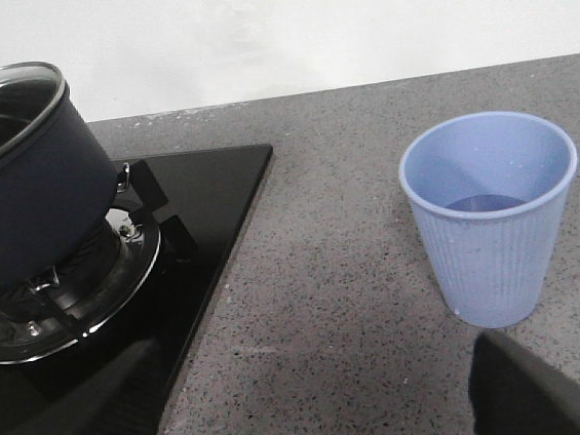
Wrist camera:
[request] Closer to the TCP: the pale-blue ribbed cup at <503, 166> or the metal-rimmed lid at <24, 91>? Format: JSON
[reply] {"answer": "pale-blue ribbed cup"}
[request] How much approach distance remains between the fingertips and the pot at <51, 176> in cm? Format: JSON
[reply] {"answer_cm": 21.8}
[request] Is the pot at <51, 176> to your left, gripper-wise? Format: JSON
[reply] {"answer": true}
